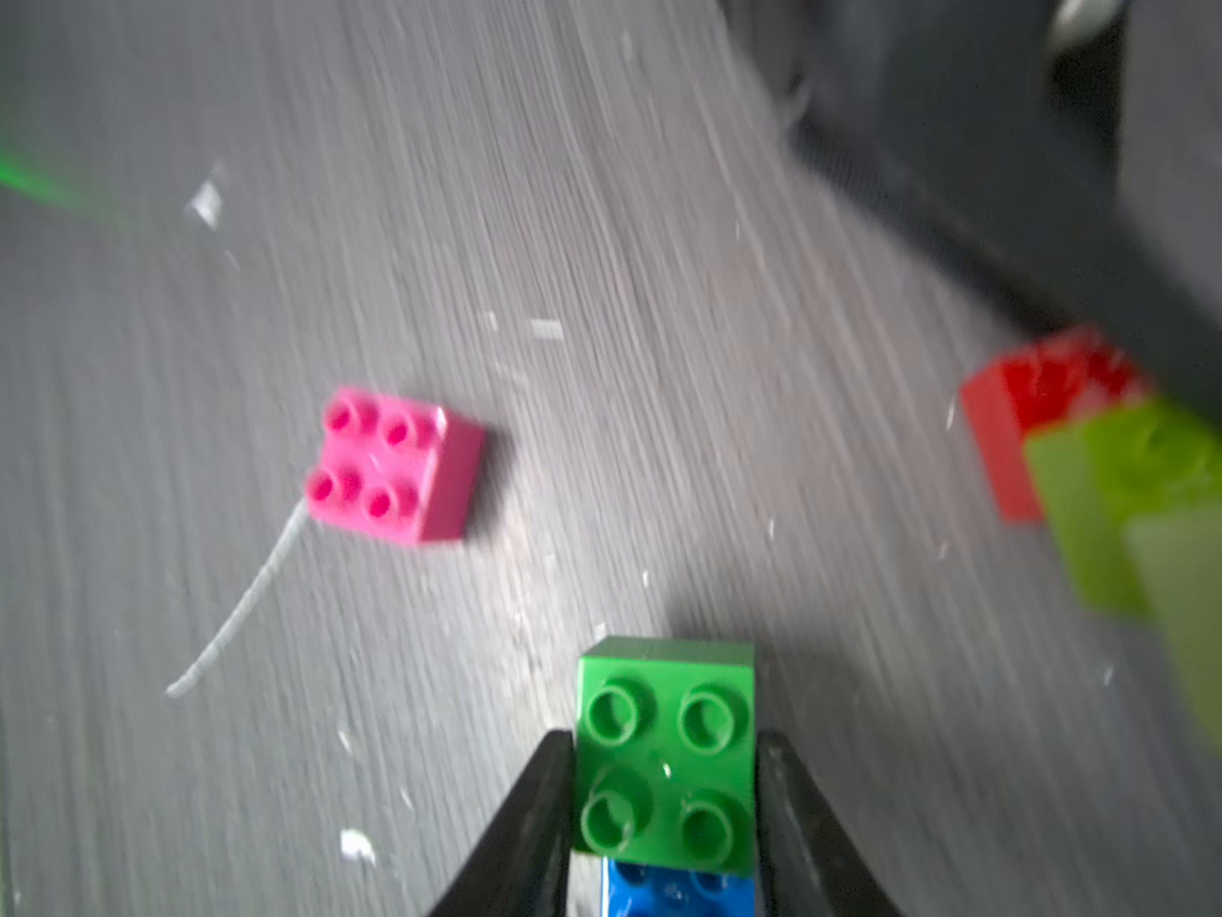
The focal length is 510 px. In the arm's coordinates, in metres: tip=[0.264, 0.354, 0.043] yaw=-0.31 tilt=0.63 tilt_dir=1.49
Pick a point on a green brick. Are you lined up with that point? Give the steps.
Green brick: at (666, 708)
Spot straight below the gripper: (685, 755)
Error right in the picture ~ -0.001 m
Error up in the picture ~ 0.010 m
Picture right, in the arm's axes = (cos(yaw), sin(yaw)) = (cos(-0.31), sin(-0.31)) = (0.952, -0.305)
Picture up, in the arm's axes = (-sin(yaw), cos(yaw)) = (0.305, 0.952)
Move = error right * picture right + error up * picture up = -0.001 * (0.952, -0.305) + 0.010 * (0.305, 0.952) = (0.002, 0.010) m
Goal = tip + move = (0.264, 0.354) + (0.002, 0.010) = (0.266, 0.364) m
Distance to move = sqrt(0.002**2 + 0.010**2) = 0.010 m
Lined up (within 0.02 m)? 0.010 < 0.02, so yes
